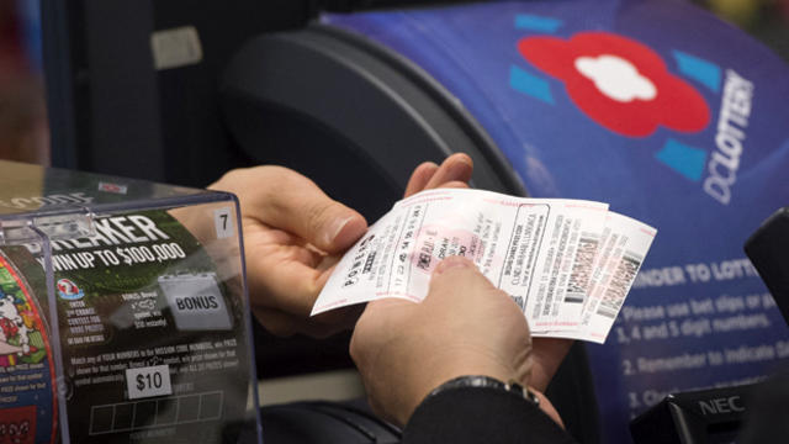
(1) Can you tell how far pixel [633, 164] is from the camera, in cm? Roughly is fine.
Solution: Approximately 111 cm.
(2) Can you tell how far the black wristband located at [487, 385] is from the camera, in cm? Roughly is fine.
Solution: Approximately 81 cm.
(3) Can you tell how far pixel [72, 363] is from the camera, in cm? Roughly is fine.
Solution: Approximately 88 cm.
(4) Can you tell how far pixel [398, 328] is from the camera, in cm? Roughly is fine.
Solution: Approximately 88 cm.
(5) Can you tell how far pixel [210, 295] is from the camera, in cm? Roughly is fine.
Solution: Approximately 91 cm.
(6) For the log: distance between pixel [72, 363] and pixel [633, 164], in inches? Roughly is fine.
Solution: Straight line: 17 in.
